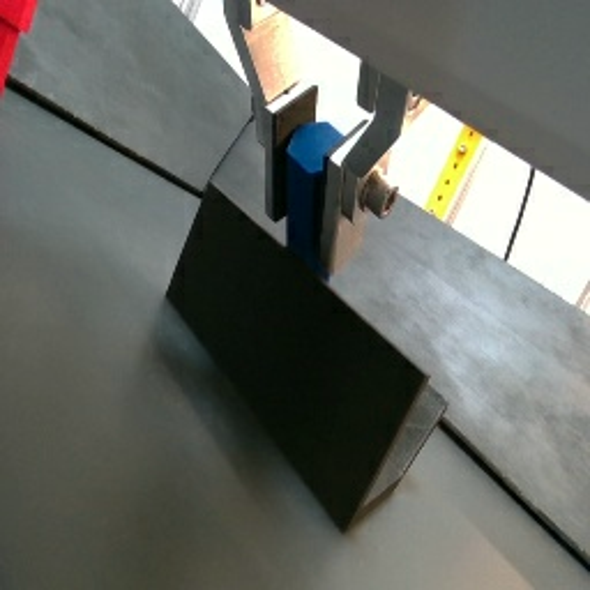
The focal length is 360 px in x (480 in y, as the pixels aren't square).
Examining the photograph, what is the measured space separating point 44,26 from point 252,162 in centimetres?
28.0

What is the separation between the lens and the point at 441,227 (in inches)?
18.11

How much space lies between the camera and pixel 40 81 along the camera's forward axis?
13.30 inches

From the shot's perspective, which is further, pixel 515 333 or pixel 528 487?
pixel 515 333

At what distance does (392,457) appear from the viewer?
0.551 feet

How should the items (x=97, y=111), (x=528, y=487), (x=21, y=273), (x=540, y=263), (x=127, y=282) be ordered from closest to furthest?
1. (x=21, y=273)
2. (x=127, y=282)
3. (x=528, y=487)
4. (x=97, y=111)
5. (x=540, y=263)

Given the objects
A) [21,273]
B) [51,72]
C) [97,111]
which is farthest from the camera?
[97,111]

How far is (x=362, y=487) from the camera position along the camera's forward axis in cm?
11.8

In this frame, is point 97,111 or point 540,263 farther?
point 540,263

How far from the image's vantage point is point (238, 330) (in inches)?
6.04

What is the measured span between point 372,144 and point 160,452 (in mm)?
88

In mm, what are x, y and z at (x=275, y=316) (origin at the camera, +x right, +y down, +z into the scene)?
(-5, 6, 144)

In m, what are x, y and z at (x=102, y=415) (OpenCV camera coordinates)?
(-0.049, 0.024, 0.095)

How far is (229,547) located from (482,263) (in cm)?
41.9

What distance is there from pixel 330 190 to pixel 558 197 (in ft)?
1.921

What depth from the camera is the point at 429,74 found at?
0.064 meters

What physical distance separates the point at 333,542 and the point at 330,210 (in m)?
0.080

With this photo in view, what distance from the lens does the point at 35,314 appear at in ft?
0.362

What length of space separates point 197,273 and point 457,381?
0.269 meters

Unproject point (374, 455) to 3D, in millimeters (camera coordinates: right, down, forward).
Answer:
(28, 38, 117)

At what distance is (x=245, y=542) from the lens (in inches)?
3.60

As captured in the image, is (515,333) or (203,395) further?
(515,333)

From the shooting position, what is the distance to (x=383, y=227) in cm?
46.1
